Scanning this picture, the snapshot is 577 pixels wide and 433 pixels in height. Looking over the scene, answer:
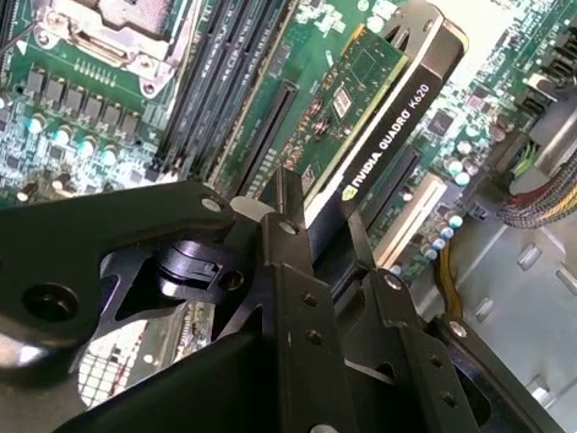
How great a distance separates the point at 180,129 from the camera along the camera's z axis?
27.4 cm

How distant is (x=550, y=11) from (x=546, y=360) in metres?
0.176

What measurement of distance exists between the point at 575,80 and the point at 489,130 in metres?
0.049

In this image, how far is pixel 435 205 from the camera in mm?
300

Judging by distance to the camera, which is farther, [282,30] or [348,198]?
[282,30]

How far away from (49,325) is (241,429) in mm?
29

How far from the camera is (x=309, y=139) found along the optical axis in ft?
0.503

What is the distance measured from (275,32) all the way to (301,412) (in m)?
0.222

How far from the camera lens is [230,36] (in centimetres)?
25.1

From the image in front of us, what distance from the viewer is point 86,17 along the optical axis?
242 mm

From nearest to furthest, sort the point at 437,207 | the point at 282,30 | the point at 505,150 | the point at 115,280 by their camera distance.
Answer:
the point at 115,280 → the point at 282,30 → the point at 505,150 → the point at 437,207

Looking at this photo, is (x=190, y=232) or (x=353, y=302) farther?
(x=353, y=302)

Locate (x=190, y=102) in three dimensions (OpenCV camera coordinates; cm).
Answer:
(-5.4, -6.2, 26.7)

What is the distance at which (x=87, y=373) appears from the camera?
1.226ft

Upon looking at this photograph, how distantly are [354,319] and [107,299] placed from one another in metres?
0.059

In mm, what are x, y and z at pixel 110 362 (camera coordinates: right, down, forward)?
(-137, 113, 371)

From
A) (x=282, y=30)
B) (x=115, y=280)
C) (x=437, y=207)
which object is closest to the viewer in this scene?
(x=115, y=280)

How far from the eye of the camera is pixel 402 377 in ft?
0.290

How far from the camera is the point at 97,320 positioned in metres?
0.068

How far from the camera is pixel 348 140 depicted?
5.09 inches

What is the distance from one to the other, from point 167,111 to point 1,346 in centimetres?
22.5

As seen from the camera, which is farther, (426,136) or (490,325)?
(426,136)

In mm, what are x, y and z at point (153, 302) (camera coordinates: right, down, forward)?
(-30, 19, 108)
